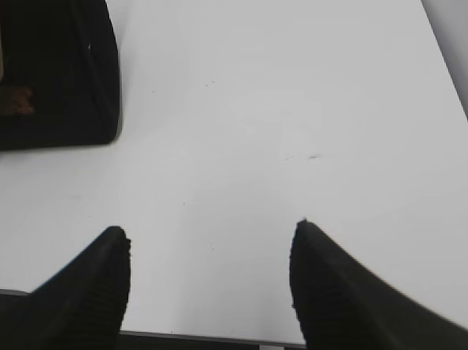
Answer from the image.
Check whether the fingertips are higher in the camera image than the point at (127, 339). yes
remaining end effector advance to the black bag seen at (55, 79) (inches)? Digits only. 9.5
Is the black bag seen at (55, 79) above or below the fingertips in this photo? above
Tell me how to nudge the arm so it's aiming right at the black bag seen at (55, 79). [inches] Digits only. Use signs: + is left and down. +5.1, -0.4
